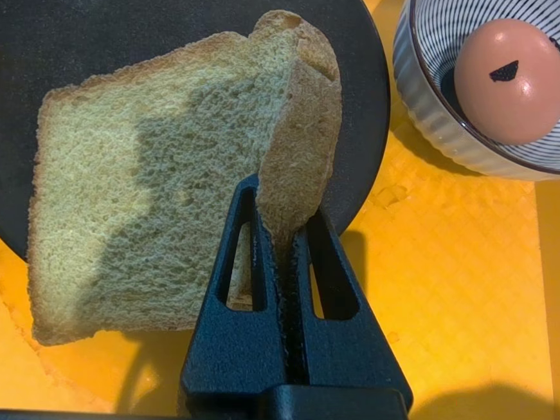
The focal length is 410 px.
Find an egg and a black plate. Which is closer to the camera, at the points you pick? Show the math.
Egg: at (510, 69), depth ≈ 17.4 cm
Black plate: at (56, 29), depth ≈ 19.5 cm
Comparison: 17.4 < 19.5
Answer: egg
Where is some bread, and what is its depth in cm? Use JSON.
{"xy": [156, 134], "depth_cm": 14.8}
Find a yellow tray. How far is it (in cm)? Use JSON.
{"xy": [496, 259], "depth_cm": 21.2}
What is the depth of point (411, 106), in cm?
18.1
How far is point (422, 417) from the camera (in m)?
0.196
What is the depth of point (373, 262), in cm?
20.6
